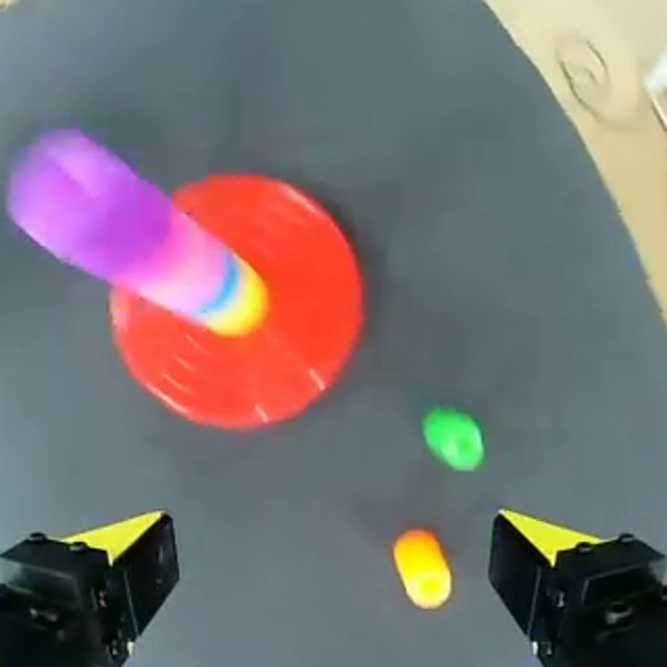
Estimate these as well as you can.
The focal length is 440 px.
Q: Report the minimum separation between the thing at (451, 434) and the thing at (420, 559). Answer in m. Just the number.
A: 0.058
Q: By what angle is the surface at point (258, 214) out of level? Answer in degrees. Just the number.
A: 3
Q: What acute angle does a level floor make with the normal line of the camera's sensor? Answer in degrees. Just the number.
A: 85
